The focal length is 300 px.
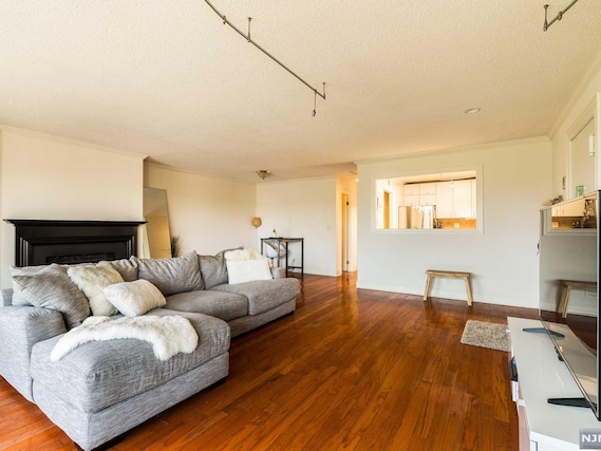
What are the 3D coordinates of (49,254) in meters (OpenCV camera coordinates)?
(-3.38, 0.38, 3.85)

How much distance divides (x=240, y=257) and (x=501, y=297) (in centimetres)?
393

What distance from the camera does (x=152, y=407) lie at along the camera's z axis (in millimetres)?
1720

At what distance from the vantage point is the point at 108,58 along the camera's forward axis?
2179mm

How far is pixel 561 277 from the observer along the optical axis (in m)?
1.61

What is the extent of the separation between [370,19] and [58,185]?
175 inches

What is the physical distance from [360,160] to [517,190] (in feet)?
7.94

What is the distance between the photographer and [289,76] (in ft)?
8.20

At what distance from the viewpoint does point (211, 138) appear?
13.8 feet

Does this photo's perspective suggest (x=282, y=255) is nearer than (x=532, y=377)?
No

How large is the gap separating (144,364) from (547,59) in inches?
138

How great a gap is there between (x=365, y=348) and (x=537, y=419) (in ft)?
6.20

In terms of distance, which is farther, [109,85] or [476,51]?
[109,85]

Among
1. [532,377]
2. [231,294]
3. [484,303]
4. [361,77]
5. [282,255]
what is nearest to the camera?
[532,377]

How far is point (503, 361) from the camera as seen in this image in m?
2.62

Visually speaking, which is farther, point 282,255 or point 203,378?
point 282,255

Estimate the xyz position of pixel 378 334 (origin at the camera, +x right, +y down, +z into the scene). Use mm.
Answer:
(851, 1198, 3289)

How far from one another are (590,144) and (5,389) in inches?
194

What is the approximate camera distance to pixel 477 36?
6.57 feet

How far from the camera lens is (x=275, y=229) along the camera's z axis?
7878 mm

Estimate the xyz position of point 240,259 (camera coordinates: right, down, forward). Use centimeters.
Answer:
(-82, 45, 394)

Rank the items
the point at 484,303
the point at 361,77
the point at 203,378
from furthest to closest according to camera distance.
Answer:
the point at 484,303
the point at 361,77
the point at 203,378

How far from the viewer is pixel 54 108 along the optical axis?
3034 mm
